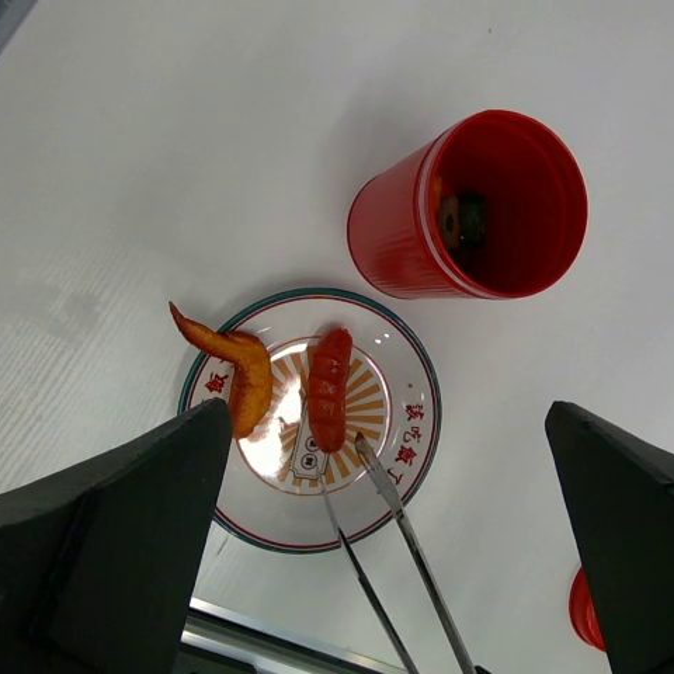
With respect to the image's vertical axis, is the plate at (271, 506) displaced down or up from the red sausage?
down
Does the gripper lie to the right of the red sausage in the frame? (Y/N)
Y
right or left: the plate at (271, 506) position relative to gripper in the photo?
left
